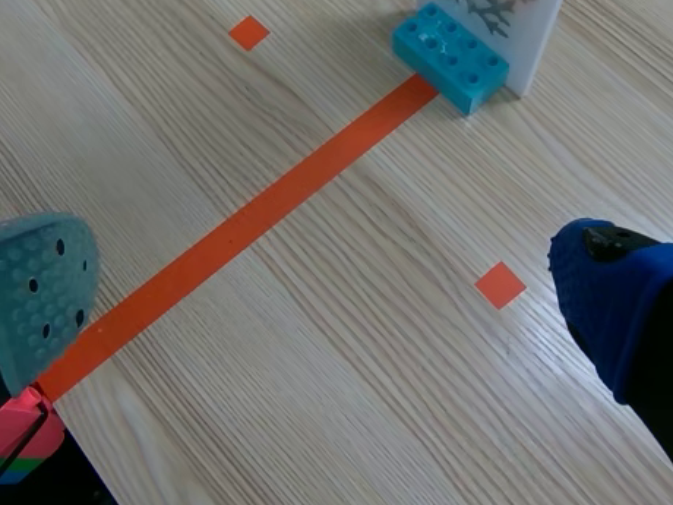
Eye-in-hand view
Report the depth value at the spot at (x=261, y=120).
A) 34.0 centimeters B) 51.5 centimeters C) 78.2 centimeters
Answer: A
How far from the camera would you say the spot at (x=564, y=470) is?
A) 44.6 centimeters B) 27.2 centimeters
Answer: B
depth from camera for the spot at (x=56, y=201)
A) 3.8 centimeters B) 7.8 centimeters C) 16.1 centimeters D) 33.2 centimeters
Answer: D
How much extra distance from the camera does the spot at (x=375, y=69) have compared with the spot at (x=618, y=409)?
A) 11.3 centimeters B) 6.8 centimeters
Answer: B
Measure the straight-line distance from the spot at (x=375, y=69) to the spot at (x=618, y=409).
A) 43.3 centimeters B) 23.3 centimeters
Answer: B
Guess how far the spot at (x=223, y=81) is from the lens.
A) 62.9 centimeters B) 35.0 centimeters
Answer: B
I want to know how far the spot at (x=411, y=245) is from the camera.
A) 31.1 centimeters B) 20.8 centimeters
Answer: A
